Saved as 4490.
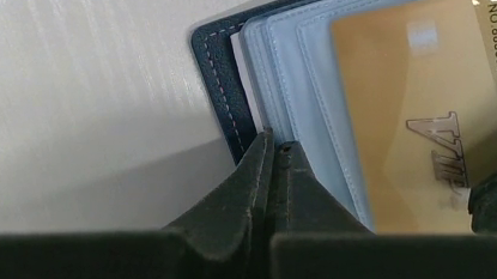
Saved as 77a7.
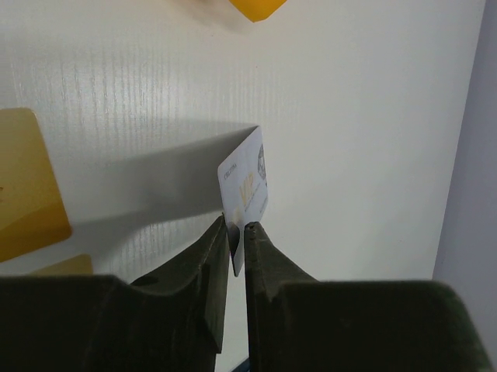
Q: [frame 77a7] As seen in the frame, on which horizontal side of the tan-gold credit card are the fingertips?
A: right
